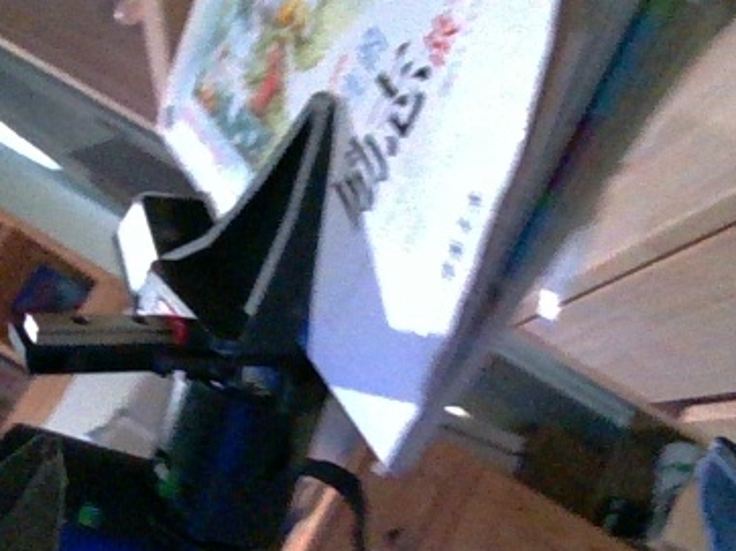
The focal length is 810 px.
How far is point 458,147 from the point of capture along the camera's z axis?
0.227m

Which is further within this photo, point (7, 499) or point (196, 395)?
point (196, 395)

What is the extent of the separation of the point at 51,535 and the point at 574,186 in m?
0.171

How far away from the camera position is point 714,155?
436 millimetres

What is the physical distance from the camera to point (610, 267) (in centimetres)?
53.0

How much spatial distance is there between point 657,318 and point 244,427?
1.189 ft

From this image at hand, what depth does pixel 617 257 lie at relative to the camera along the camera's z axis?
1.685ft

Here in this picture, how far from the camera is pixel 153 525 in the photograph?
0.310 metres

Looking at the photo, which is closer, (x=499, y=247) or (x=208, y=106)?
(x=499, y=247)

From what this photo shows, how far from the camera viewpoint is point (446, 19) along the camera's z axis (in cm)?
23.3

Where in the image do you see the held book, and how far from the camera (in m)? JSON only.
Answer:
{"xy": [373, 96], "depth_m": 0.258}

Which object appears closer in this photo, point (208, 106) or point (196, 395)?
point (196, 395)

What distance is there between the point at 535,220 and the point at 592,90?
0.037 m

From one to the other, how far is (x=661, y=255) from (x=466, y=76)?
298 millimetres

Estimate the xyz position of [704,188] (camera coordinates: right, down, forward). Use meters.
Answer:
(0.171, -0.045, 0.425)

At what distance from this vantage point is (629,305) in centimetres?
57.3

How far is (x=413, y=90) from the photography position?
0.796 feet

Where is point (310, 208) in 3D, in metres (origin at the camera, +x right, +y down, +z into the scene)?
(-0.020, -0.023, 0.274)
